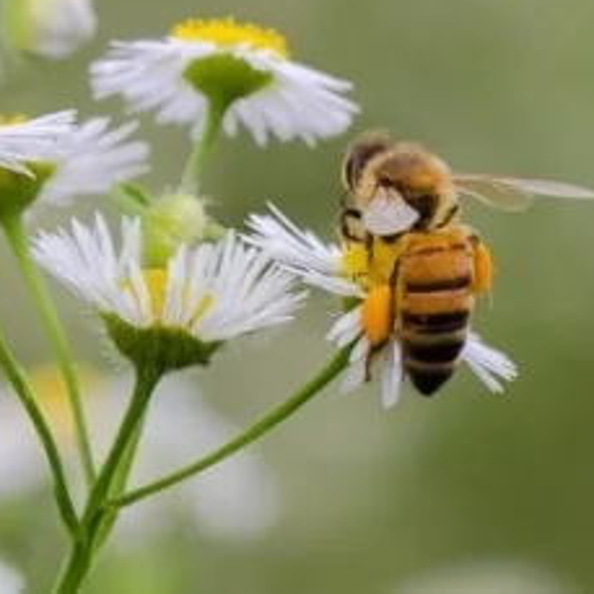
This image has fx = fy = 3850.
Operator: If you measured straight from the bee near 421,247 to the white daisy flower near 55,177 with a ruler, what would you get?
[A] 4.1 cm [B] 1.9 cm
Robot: [B]
